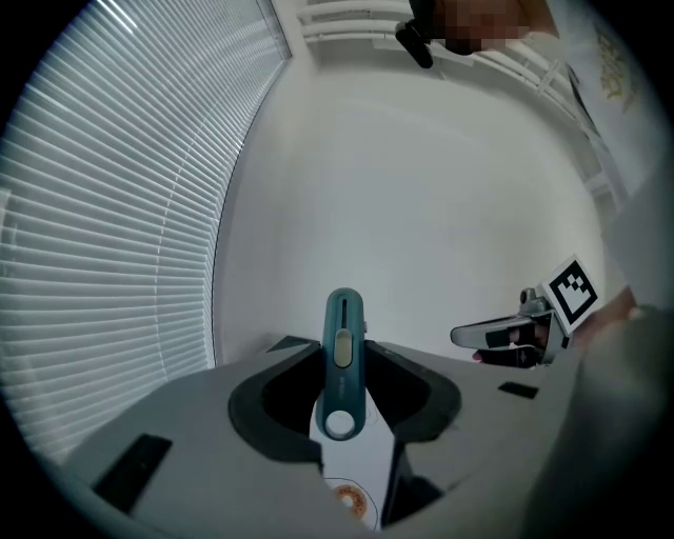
greater camera distance (the spot at pixel (448,226), the teal utility knife located at (344,338))	The spot at pixel (448,226).
d(the spot at pixel (456,288), the teal utility knife located at (344,338))	0.654 m.
distance from the spot at pixel (291,357) to the spot at pixel (317,337)	0.596 m.
the spot at pixel (242,305) distance from viewpoint	0.498 m.
the spot at pixel (291,357) depth (from camera)	0.071 m.
Euclidean distance the spot at pixel (411,295) to the spot at pixel (448,226)	0.330 m.
